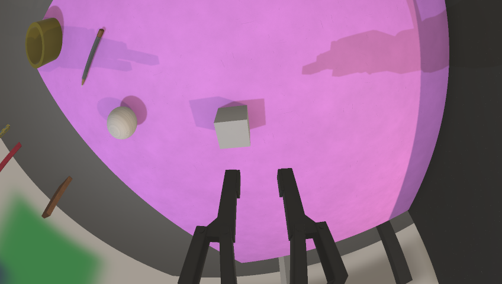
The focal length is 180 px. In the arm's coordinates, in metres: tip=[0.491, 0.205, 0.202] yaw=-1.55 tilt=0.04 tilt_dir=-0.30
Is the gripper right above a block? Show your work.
Block: at (232, 127)
Going straight down, the gripper lands at: (252, 97)
Gap right in the picture ~ -0.030 m
Gap up in the picture ~ -0.025 m
Picture right, in the arm's axes = (cos(yaw), sin(yaw)) = (cos(-1.55), sin(-1.55)) = (0.021, -1.000)
Picture up, in the arm's axes = (-sin(yaw), cos(yaw)) = (1.000, 0.021)
Move = gap right * picture right + gap up * picture up = -0.030 * (0.021, -1.000) + (-0.025) * (1.000, 0.021) = (-0.026, 0.029) m
Target = tip + move = (0.491, 0.205) + (-0.026, 0.029) = (0.465, 0.234) m
Distance to move = sqrt((-0.026)**2 + 0.029**2) = 0.039 m
Lined up (within 0.02 m)? 0.039 >= 0.02, so no
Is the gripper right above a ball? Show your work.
Ball: at (122, 122)
Going straight down, the gripper lands at: (252, 97)
Gap right in the picture ~ -0.206 m
Gap up in the picture ~ -0.004 m
Picture right, in the arm's axes = (cos(yaw), sin(yaw)) = (cos(-1.55), sin(-1.55)) = (0.021, -1.000)
Picture up, in the arm's axes = (-sin(yaw), cos(yaw)) = (1.000, 0.021)
Move = gap right * picture right + gap up * picture up = -0.206 * (0.021, -1.000) + (-0.004) * (1.000, 0.021) = (-0.008, 0.206) m
Target = tip + move = (0.491, 0.205) + (-0.008, 0.206) = (0.483, 0.411) m
Distance to move = sqrt((-0.008)**2 + 0.206**2) = 0.206 m
Lined up (within 0.02 m)? 0.206 >= 0.02, so no
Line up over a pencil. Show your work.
Pencil: at (92, 54)
Going straight down, the gripper lands at: (252, 97)
Gap right in the picture ~ -0.266 m
Gap up in the picture ~ 0.114 m
Picture right, in the arm's axes = (cos(yaw), sin(yaw)) = (cos(-1.55), sin(-1.55)) = (0.021, -1.000)
Picture up, in the arm's axes = (-sin(yaw), cos(yaw)) = (1.000, 0.021)
Move = gap right * picture right + gap up * picture up = -0.266 * (0.021, -1.000) + 0.114 * (1.000, 0.021) = (0.108, 0.268) m
Target = tip + move = (0.491, 0.205) + (0.108, 0.268) = (0.599, 0.473) m
Distance to move = sqrt(0.108**2 + 0.268**2) = 0.289 m
Already lined up (within 0.02 m)? 0.289 >= 0.02, so no
